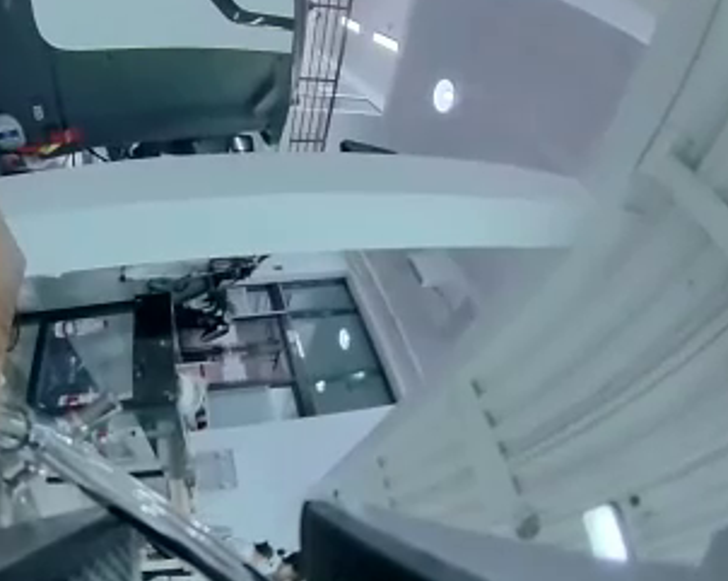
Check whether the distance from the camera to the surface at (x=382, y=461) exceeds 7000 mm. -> no
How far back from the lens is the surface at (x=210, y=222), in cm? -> Roughly 84.1 cm.
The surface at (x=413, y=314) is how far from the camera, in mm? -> Estimated at 6878 mm.
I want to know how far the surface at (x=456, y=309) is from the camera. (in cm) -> It's 591.6 cm away.
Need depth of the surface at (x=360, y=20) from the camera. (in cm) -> 582.1 cm, roughly.
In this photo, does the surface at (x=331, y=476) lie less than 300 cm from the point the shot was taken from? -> no
